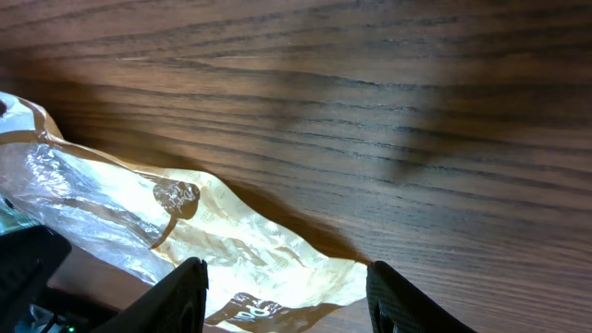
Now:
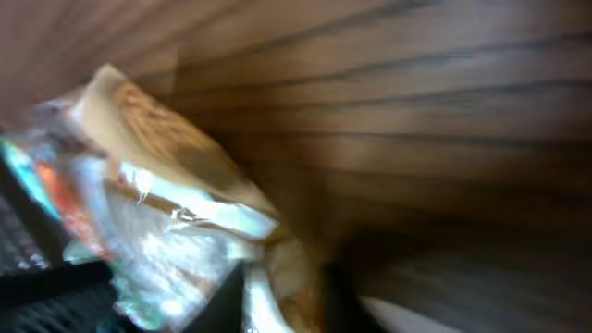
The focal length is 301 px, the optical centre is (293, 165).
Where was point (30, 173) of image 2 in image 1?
out of view
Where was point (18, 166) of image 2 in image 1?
out of view
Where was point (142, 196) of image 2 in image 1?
out of view
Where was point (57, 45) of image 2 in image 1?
out of view
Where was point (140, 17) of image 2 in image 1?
out of view
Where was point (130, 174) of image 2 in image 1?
out of view
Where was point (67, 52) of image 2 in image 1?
out of view
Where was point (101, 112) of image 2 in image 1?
out of view
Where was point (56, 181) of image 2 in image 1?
out of view
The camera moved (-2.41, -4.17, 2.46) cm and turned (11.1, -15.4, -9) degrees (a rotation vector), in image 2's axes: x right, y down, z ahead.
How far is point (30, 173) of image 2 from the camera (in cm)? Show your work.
Same point in image 1: out of view, so can't triangulate
Estimated depth ≈ 22.6 cm
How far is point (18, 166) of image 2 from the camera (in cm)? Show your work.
Same point in image 1: out of view, so can't triangulate
Estimated depth ≈ 23.8 cm
